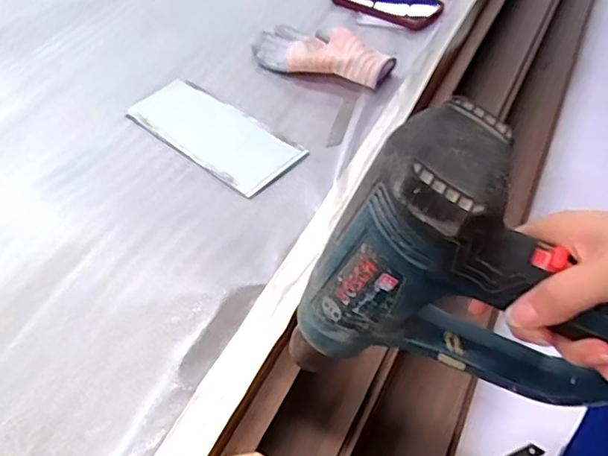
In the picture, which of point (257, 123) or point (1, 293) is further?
point (257, 123)

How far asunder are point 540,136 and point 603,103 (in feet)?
0.601

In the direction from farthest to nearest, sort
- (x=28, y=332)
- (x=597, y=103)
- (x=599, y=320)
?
(x=597, y=103) > (x=28, y=332) > (x=599, y=320)

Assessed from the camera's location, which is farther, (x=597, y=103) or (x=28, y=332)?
(x=597, y=103)

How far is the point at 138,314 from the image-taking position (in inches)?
19.80

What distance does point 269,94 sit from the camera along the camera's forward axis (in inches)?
29.30

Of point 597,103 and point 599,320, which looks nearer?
point 599,320

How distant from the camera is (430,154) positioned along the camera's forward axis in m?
0.271

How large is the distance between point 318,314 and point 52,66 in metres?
0.646

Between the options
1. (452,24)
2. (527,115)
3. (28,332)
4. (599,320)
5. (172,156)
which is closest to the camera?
(599,320)

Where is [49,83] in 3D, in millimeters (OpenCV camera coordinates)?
(-351, -199, 793)

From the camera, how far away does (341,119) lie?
2.287ft

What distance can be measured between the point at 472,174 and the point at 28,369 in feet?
1.297

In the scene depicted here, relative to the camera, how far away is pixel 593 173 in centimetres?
106.4

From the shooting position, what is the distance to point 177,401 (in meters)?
0.454

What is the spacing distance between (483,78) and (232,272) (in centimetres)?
80.6

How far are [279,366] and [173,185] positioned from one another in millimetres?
249

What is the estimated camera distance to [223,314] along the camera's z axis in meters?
0.507

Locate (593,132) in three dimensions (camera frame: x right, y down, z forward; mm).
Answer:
(540, -179, 1072)

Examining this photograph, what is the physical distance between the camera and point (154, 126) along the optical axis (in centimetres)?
70.4

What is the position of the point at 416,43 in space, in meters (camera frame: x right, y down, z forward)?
(0.163, -0.268, 0.834)

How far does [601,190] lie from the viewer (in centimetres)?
105.8

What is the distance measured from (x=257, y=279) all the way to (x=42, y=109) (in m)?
0.436
